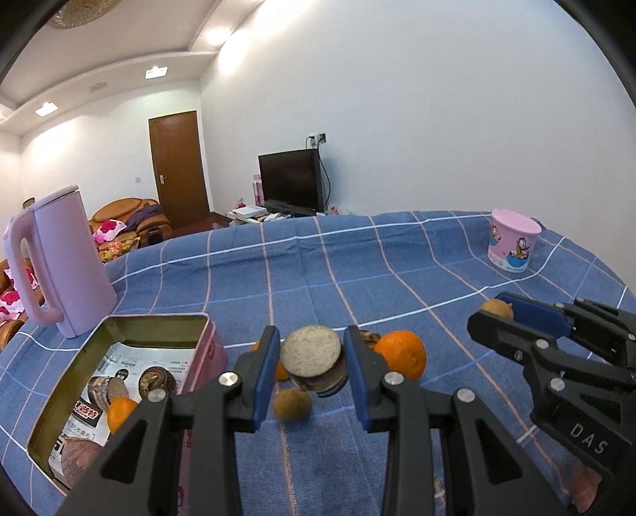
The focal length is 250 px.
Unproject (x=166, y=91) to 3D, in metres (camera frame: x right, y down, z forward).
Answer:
(-2.457, -3.066, 2.707)

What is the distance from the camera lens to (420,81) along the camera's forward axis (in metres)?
0.83

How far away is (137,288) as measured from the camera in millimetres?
337

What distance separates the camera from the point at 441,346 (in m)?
0.20

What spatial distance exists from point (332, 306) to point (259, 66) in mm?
2547

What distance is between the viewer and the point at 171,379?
6.70 inches

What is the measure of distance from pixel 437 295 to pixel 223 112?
11.270 feet

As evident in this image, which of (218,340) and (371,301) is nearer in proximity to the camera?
(218,340)

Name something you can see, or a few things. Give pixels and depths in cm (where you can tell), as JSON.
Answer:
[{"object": "orange", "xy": [119, 413]}, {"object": "small brown fruit", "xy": [292, 403], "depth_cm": 15.0}, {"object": "open pink tin", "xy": [155, 318], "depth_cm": 20.3}, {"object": "tall pink kettle", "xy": [68, 262]}, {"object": "pink cartoon cup", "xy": [515, 246], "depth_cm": 28.8}, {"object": "blue checked cloth", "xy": [358, 270], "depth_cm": 34.9}]

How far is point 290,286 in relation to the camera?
1.067 ft

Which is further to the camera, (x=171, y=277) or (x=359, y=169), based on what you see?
(x=359, y=169)

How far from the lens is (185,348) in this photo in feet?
0.73

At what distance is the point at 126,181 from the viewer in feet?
9.39

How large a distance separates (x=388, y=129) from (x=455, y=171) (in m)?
0.44

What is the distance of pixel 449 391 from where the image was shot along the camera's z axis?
0.514 feet

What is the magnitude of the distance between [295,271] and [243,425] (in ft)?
0.94

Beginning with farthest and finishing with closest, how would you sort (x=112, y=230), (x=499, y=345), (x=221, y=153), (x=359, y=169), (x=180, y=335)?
1. (x=221, y=153)
2. (x=112, y=230)
3. (x=359, y=169)
4. (x=180, y=335)
5. (x=499, y=345)

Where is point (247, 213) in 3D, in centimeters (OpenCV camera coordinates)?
(-55.6, -50.8, 204.8)
